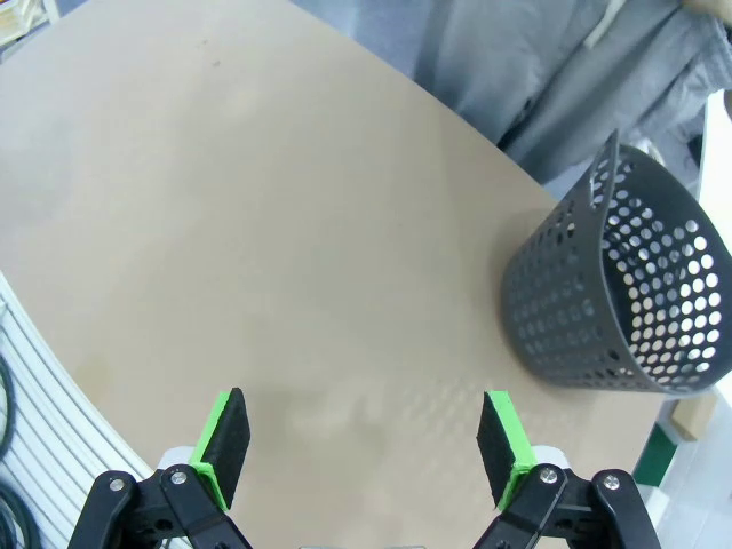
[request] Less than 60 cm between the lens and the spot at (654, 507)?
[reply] no
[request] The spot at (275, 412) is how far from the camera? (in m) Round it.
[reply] It's 0.39 m away.
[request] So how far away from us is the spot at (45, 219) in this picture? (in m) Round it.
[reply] Looks like 0.39 m.
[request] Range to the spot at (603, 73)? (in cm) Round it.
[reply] Maybe 41 cm.
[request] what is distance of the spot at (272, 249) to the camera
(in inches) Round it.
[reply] Roughly 17 in from the viewpoint.
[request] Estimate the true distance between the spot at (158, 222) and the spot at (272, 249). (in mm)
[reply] My estimate is 138 mm.
